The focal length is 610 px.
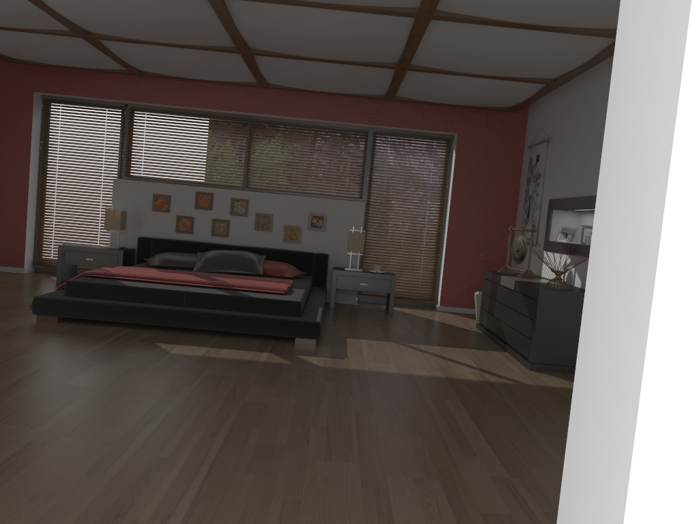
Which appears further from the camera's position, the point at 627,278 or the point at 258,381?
the point at 258,381

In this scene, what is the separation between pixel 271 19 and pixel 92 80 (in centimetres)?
358

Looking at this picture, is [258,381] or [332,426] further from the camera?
[258,381]

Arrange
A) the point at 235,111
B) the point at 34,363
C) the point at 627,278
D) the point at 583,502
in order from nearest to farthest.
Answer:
the point at 627,278 → the point at 583,502 → the point at 34,363 → the point at 235,111

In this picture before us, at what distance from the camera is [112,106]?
282 inches

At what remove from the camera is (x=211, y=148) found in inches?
283

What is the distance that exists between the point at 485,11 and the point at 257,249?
3865mm

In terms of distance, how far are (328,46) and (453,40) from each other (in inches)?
38.5

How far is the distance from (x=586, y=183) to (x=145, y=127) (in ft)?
16.2

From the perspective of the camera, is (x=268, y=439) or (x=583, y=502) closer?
(x=583, y=502)

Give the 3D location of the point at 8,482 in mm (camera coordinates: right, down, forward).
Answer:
(-1152, 746, 2045)

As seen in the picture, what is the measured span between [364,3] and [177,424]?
9.09 ft

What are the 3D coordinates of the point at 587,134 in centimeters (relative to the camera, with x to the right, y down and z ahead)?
(207, -112, 528)

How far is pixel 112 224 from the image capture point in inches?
263

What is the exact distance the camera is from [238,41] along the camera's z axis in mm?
5007

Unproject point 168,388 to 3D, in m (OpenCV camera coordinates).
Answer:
(-0.97, 0.68, 3.24)

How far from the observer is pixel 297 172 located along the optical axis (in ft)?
24.0

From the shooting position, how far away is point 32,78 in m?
6.93

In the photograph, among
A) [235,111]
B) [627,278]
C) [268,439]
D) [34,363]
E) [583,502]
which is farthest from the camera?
[235,111]

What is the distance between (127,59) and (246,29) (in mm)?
1961

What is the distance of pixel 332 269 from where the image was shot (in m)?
7.05

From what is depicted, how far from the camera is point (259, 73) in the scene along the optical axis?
608 centimetres

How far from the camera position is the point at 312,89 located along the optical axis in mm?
6557
